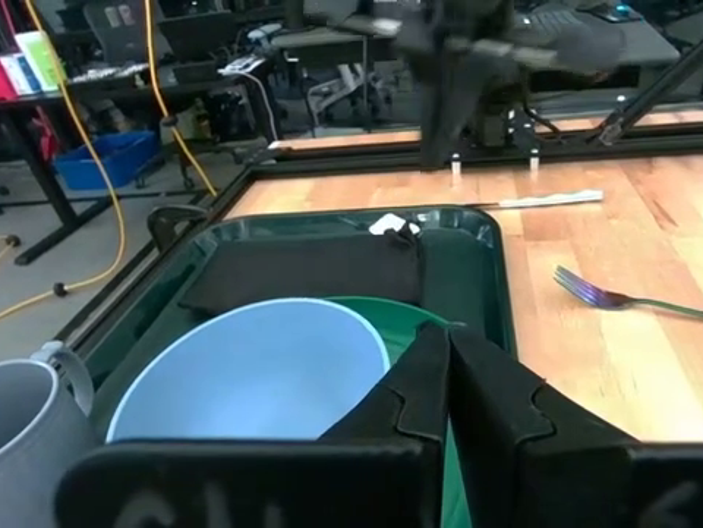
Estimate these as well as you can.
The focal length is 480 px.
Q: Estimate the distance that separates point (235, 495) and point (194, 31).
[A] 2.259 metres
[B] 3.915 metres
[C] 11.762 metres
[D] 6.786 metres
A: A
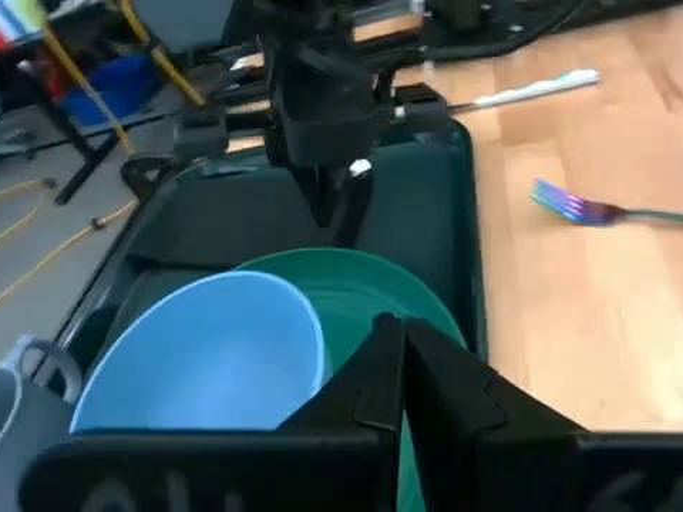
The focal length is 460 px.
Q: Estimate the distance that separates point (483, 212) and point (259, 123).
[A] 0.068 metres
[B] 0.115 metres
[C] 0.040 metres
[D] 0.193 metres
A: D
